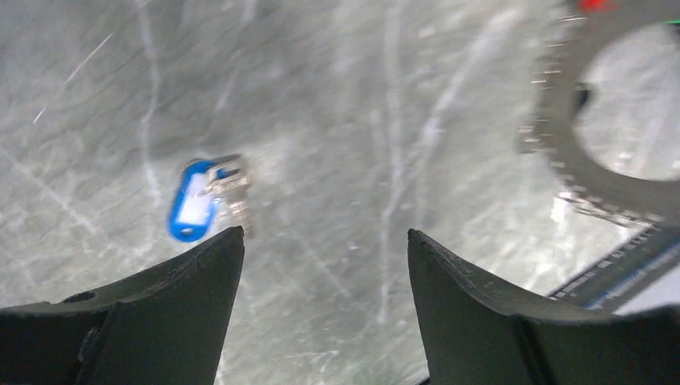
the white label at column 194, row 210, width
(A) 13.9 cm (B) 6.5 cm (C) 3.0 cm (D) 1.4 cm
(D)
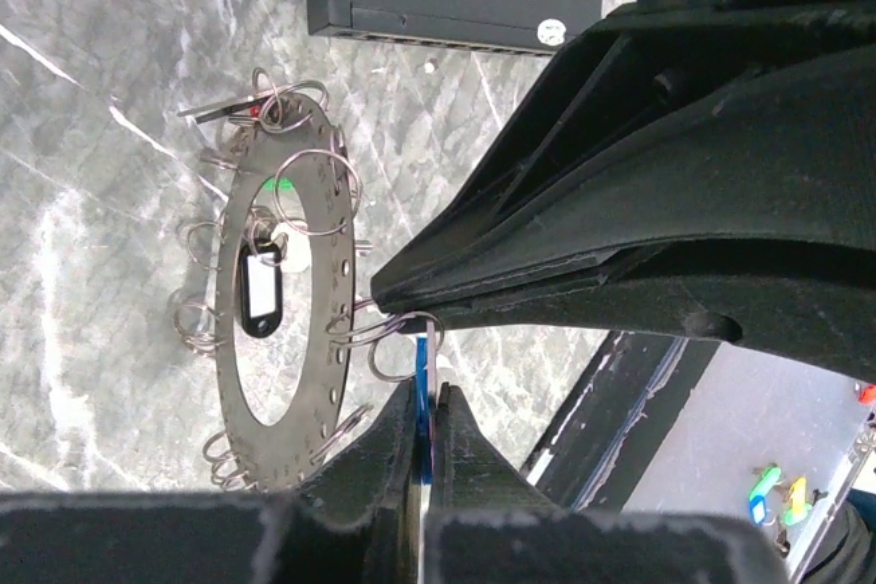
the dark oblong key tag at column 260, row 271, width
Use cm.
2.0 cm
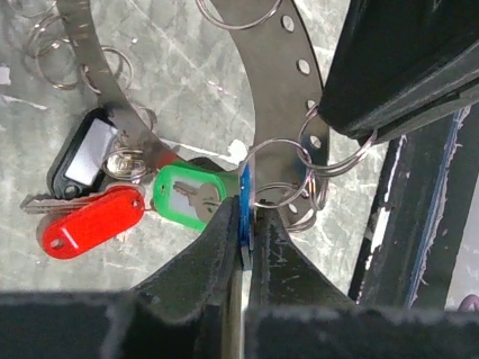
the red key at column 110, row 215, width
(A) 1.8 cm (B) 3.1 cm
(A)
